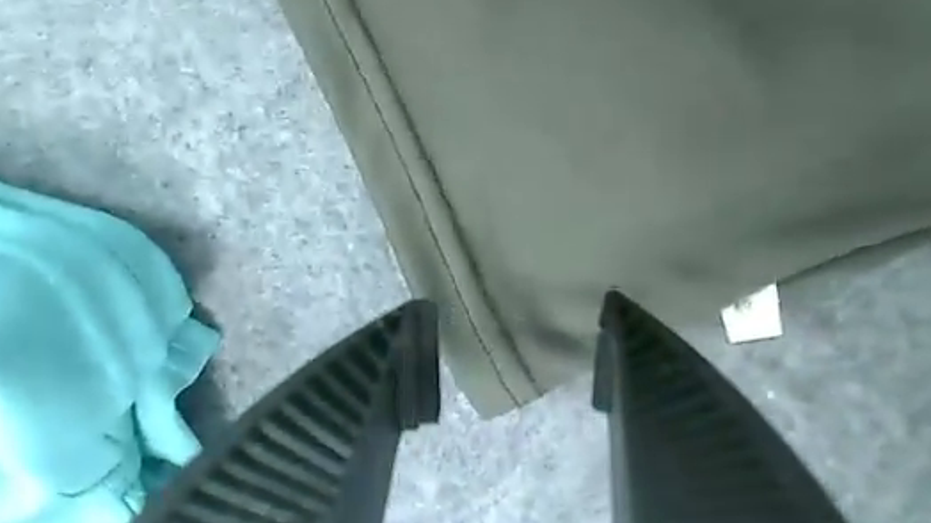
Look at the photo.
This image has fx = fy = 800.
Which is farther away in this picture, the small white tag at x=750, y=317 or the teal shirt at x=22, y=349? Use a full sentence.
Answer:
Of the small white tag at x=750, y=317 and the teal shirt at x=22, y=349, the more remote from the camera is the small white tag.
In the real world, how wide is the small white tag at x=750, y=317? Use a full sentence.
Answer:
The span of the small white tag at x=750, y=317 from edge to edge is 16 mm.
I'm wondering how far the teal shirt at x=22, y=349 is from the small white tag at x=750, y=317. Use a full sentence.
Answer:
Measured point to point, the small white tag at x=750, y=317 and the teal shirt at x=22, y=349 are 194 mm apart.
